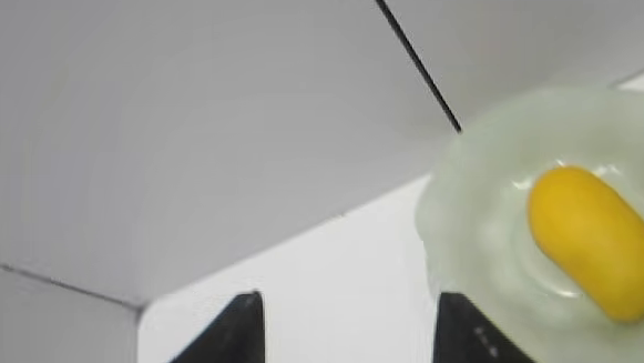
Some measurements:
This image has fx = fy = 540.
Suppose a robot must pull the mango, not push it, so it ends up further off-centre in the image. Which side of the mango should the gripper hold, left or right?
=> right
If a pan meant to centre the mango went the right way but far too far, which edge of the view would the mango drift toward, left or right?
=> left
